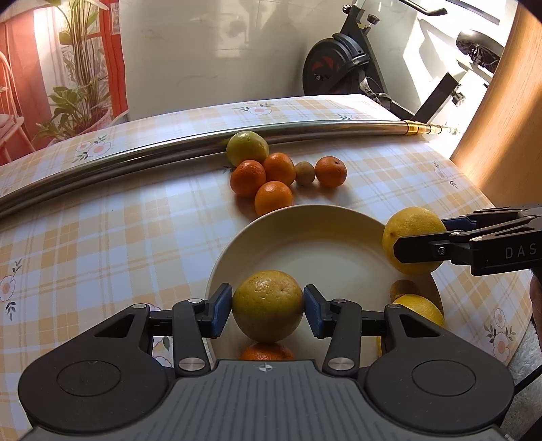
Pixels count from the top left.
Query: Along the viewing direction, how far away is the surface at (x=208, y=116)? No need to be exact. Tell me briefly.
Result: Measured from the camera, the surface at (x=208, y=116) is 36 centimeters away.
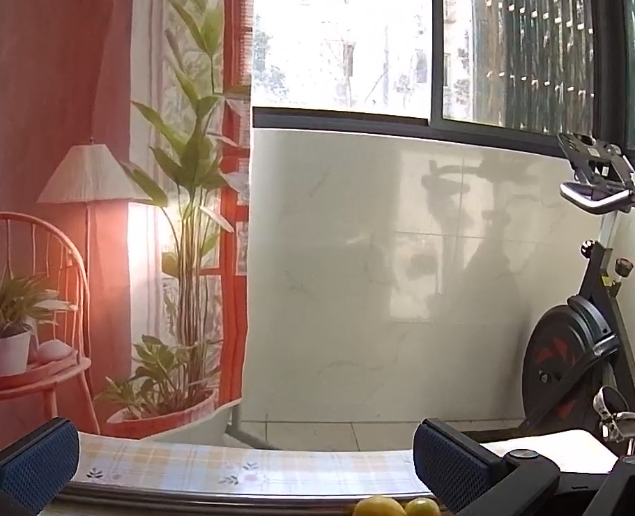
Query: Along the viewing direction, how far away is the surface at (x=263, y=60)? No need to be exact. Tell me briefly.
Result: Measured from the camera, the surface at (x=263, y=60) is 162 centimeters away.
